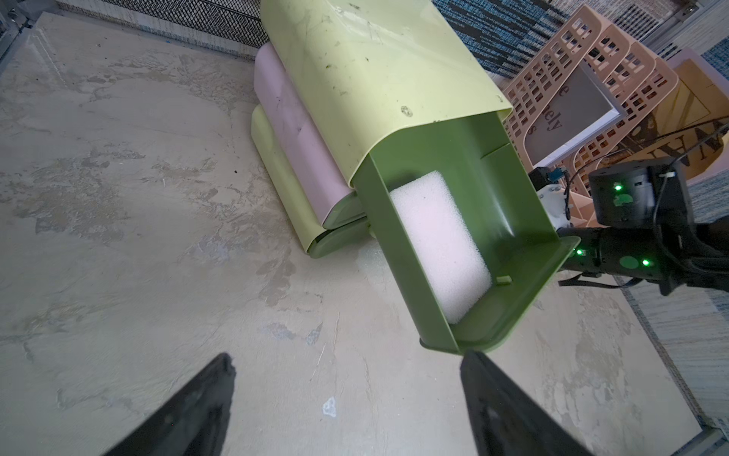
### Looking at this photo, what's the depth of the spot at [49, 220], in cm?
about 26.2 cm

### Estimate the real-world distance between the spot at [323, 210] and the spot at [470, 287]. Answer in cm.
about 14.7 cm

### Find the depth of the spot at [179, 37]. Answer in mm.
about 437 mm

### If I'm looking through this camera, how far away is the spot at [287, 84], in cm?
about 25.2 cm

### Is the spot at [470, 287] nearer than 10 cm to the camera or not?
no

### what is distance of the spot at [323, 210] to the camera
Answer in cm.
about 25.1 cm

